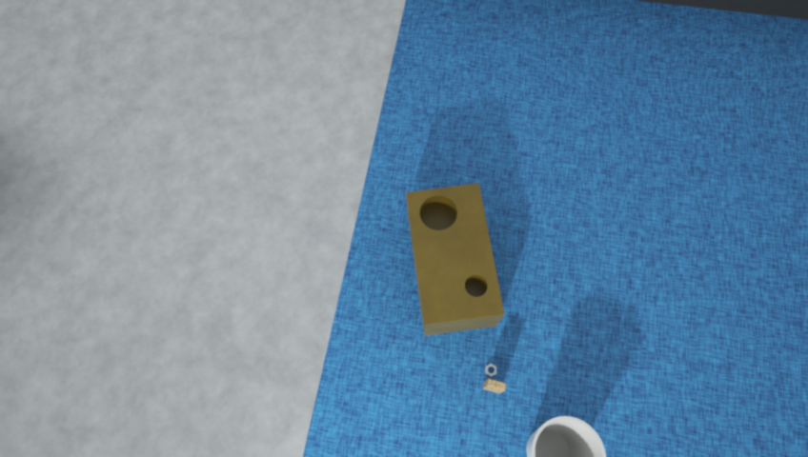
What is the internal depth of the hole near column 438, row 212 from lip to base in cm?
3 centimetres

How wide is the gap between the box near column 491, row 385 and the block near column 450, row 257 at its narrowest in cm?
6 centimetres

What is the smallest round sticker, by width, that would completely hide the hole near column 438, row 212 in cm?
4 centimetres

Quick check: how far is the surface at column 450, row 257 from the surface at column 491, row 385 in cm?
15 centimetres

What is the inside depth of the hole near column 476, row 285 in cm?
3 centimetres

